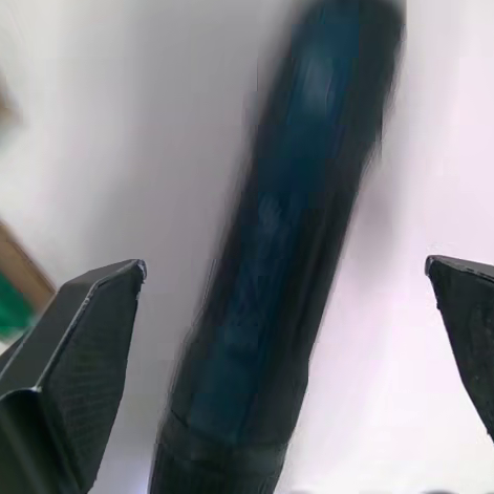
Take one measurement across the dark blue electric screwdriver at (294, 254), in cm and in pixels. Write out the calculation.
Physical span ≈ 2.7 cm
Edges: (227, 234), (335, 266)
Apparent span = √((335 - 227)² + (266 - 234)²) = 113 px
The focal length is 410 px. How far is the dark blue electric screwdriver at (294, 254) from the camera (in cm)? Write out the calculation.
Distance from the camera = focal length · physical span / apparent span = 410 · 2.7 / 113 = 9.8 cm
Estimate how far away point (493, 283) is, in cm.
7.5
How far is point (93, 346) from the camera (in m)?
0.07
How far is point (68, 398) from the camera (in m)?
0.06
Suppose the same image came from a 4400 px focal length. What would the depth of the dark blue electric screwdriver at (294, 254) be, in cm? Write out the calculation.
Distance from the camera = focal length · physical span / apparent span = 4400 · 2.7 / 113 = 105.1 cm
